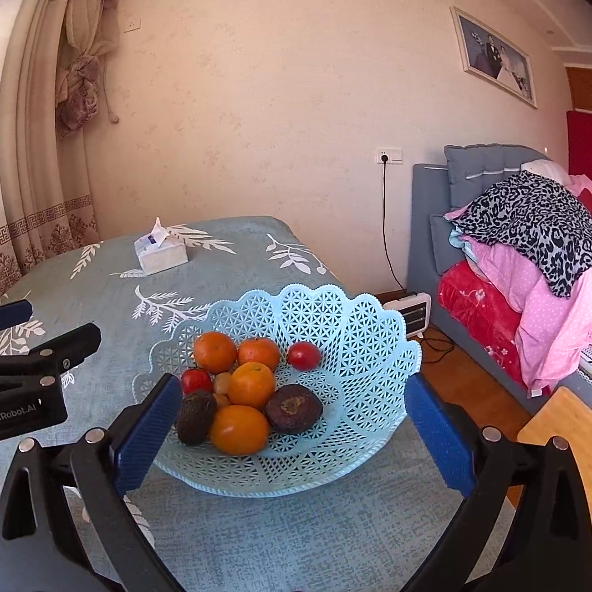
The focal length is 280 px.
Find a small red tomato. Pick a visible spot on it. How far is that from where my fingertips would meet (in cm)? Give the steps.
Where the fingertips would meet: at (293, 376), depth ≈ 12.9 cm
Small red tomato: at (302, 356), depth ≈ 24.7 cm
Forward = object depth − fingertip depth = 24.7 − 12.9 = 11.8 cm
Right of the fingertips ≈ 0.9 cm
Down from the fingertips ≈ 1.5 cm
Distance = √(forward² + right² + down²) = √(11.8² + 0.9² + 1.5²) = 11.9 cm
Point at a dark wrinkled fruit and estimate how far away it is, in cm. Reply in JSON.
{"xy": [294, 408], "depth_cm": 18.9}
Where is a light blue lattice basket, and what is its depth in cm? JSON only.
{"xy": [368, 360], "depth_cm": 22.9}
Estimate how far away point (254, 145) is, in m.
1.201
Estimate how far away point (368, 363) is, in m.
0.227
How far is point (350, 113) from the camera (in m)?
1.218
